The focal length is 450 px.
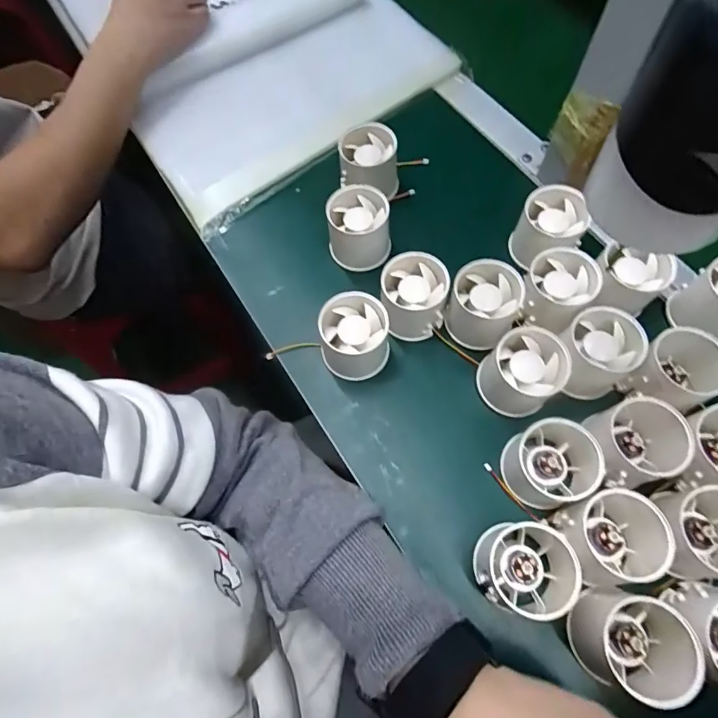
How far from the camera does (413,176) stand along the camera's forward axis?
17.46 inches

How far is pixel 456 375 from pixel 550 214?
0.505 ft

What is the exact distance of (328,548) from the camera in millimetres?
254

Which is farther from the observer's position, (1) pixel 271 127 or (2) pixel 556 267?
(1) pixel 271 127

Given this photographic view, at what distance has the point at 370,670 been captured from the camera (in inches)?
8.65

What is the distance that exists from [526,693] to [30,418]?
0.257 metres

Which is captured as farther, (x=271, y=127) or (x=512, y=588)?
(x=271, y=127)

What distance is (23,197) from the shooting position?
1.382ft

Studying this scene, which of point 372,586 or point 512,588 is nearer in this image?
point 372,586

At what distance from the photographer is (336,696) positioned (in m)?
0.400

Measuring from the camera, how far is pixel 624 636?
0.266 meters

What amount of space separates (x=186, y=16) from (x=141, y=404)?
0.441 meters

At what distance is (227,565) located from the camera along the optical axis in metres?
0.241

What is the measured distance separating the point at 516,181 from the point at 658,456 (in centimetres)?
28.0

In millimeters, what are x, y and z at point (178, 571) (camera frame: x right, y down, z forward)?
(-82, 96, 206)

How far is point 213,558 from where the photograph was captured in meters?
0.233

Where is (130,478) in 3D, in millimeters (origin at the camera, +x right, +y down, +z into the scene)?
(-113, 59, 224)

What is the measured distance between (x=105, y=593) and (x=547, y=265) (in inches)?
13.76

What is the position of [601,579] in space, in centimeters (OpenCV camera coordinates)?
(16.0, 14.5, 29.8)

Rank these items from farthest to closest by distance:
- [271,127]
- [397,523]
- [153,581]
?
[271,127] > [397,523] > [153,581]

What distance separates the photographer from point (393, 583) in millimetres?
245

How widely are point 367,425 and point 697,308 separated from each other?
0.908 ft

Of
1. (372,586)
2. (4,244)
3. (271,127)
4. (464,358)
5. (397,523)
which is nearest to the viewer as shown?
(372,586)
